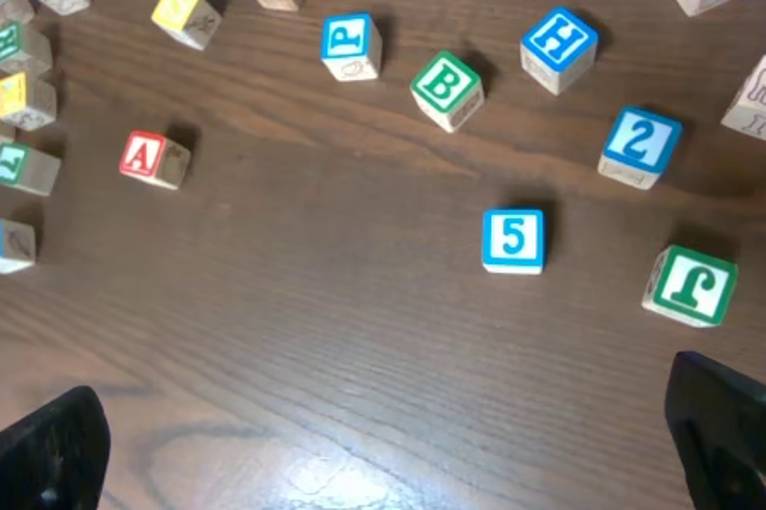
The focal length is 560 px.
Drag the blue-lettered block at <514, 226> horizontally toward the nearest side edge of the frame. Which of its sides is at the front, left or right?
Right
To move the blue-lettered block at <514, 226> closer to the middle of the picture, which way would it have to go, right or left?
Left
